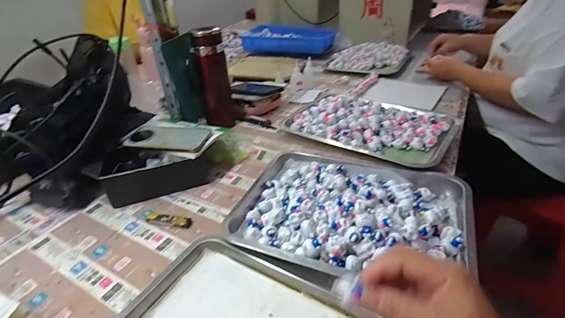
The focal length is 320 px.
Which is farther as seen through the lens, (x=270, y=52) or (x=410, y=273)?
(x=270, y=52)

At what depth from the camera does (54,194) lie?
58.9 cm

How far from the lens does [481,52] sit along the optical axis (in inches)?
37.93

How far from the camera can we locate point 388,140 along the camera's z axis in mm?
655

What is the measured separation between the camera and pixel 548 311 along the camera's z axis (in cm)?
105.1

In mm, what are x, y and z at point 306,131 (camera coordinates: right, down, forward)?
(53, -61, 698)

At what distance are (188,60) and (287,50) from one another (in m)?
0.64

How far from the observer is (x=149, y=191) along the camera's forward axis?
0.61 m

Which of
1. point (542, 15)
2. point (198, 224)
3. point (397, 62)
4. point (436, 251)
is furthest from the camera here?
point (397, 62)

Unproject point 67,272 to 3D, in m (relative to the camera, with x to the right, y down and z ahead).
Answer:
(-0.325, 0.172, 0.478)

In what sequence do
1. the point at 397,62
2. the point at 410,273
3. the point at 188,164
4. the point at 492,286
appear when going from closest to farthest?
1. the point at 410,273
2. the point at 188,164
3. the point at 397,62
4. the point at 492,286

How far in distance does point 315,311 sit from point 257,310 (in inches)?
2.89

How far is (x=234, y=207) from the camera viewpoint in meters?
0.54

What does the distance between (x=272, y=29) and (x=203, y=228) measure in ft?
3.64

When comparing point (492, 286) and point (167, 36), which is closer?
point (167, 36)

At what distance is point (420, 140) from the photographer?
0.64 metres

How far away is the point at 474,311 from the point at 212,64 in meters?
0.65

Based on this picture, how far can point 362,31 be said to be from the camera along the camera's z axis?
129.2 centimetres

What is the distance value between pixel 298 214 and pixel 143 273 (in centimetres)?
24.5

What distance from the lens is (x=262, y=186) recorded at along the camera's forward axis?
581 mm

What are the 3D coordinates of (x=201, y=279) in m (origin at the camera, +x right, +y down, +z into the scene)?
(-0.114, 0.168, 0.441)

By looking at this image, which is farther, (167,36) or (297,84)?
(297,84)

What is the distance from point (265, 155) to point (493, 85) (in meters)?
0.60
